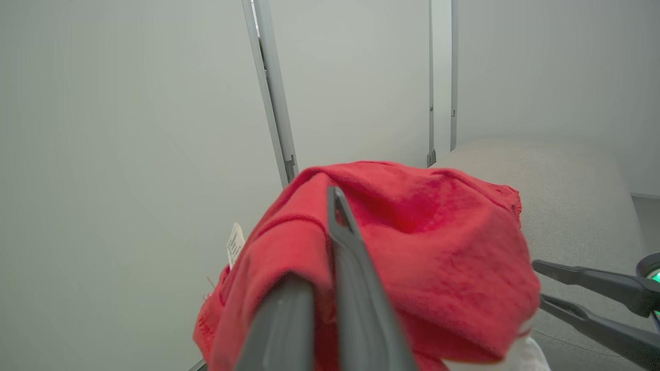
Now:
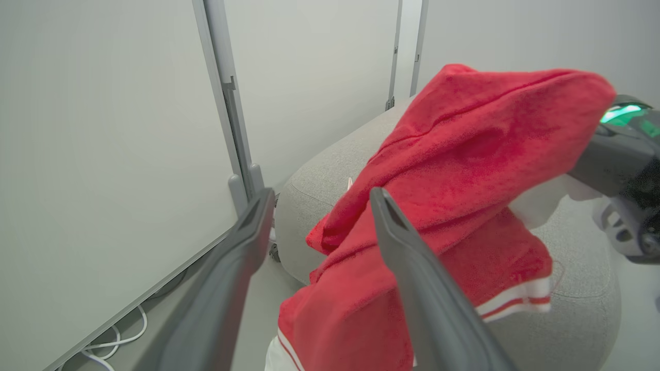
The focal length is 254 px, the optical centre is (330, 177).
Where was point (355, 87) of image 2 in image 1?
[395, 146]
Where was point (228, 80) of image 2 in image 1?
[289, 158]
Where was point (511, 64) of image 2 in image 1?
[550, 112]
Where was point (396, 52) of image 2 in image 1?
[432, 109]
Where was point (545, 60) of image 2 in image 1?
[584, 106]
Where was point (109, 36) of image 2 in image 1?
[210, 140]
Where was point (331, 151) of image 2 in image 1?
hidden
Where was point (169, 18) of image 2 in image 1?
[249, 120]
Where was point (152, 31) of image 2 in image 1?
[238, 131]
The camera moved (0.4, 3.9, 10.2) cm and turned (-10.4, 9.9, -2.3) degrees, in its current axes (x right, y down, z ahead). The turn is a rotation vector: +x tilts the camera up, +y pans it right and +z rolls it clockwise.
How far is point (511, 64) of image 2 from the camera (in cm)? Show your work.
Match in image 1: (550, 112)
Lens distortion: too large to triangulate
Depth ≈ 112.2 cm
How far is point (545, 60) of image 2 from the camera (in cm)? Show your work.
Match in image 1: (584, 106)
Lens distortion: too large to triangulate
Depth ≈ 103.8 cm
